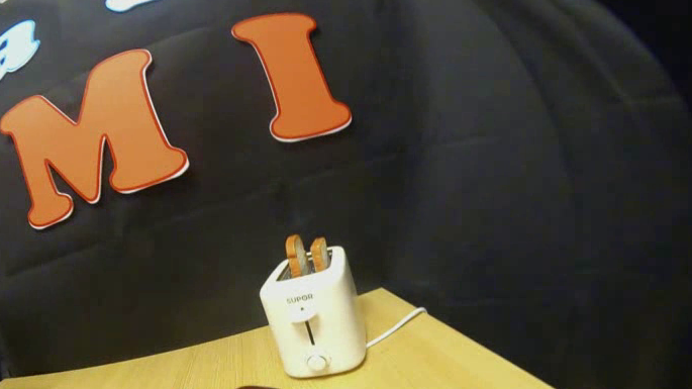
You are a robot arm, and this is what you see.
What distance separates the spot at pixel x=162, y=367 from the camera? 18.3 inches
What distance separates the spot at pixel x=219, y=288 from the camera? 21.8 inches
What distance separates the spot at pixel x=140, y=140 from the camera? 19.0 inches
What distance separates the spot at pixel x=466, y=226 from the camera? 24.6 inches
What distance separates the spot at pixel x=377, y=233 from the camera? 25.5 inches
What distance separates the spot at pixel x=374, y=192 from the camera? 25.1 inches
